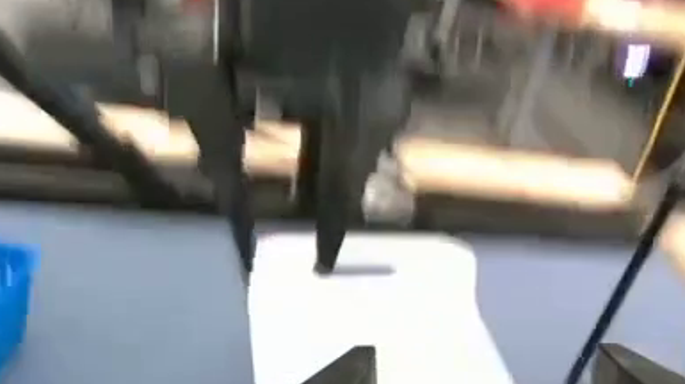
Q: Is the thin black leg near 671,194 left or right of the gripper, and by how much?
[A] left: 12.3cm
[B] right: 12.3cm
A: [B]
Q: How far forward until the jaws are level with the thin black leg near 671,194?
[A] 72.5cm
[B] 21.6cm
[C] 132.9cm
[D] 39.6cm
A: [B]
